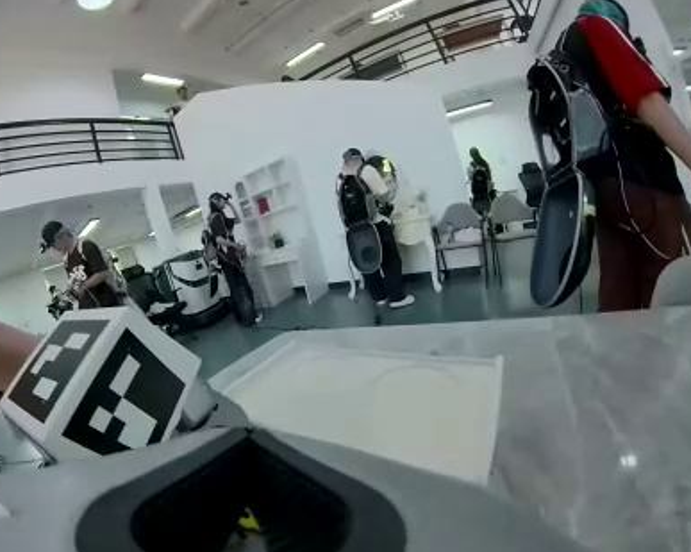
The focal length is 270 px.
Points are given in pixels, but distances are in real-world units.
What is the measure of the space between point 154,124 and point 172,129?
13.69 inches

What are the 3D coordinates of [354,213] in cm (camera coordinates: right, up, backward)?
(9.3, 57.4, -253.7)

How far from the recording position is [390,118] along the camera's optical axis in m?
2.93

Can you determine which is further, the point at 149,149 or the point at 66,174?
the point at 149,149

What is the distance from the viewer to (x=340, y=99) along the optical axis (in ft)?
9.83

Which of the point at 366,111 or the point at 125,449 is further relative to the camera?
the point at 366,111

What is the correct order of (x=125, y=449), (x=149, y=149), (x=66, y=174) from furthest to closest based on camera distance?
(x=149, y=149), (x=66, y=174), (x=125, y=449)

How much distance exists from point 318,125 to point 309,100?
34.8 centimetres

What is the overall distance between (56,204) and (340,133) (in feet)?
13.15

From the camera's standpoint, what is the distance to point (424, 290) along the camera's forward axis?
294.1cm

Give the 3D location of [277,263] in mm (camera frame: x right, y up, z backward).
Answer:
(-933, 184, -3702)

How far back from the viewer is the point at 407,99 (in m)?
2.81

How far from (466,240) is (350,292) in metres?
1.42

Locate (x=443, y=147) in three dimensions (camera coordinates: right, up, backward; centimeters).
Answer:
(109.5, 135.0, -286.7)

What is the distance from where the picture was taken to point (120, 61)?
3.17 meters

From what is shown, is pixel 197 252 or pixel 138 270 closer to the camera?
pixel 138 270

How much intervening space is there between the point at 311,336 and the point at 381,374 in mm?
342

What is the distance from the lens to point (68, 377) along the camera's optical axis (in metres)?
0.06

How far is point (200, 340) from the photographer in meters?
2.76

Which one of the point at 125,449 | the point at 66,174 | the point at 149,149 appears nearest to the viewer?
the point at 125,449

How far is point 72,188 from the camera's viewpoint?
238.5 cm

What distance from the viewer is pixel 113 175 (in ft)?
9.52

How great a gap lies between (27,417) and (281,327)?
109.83 inches
